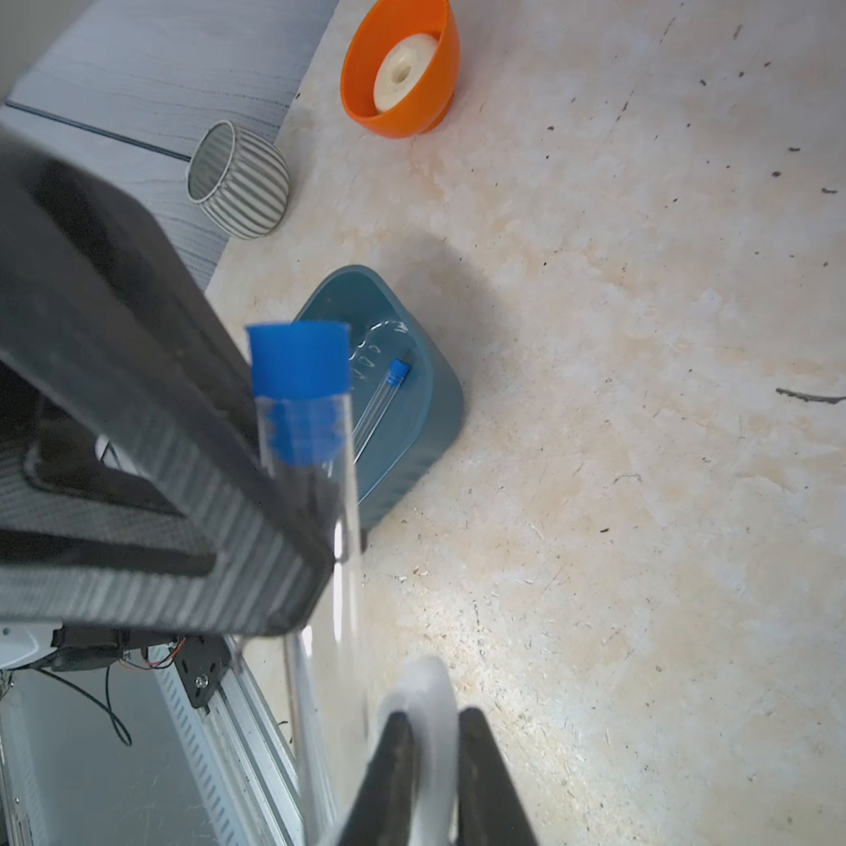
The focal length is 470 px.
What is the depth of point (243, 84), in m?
0.509
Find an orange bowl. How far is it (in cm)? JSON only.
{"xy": [402, 82], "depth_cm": 38.8}
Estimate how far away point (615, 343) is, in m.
0.308
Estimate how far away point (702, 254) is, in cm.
28.5
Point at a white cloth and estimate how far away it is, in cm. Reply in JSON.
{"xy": [431, 722], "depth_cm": 8.8}
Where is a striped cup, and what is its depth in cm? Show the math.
Location: (237, 180)
Edge pixels: (194, 152), (285, 212)
Apparent span = sqrt((285 - 194)**2 + (212 - 152)**2) = 109 px
Actual span ~ 10.9 cm
Depth = focal length * actual span / apparent span = 470 * 10.9 / 109 = 47.0 cm
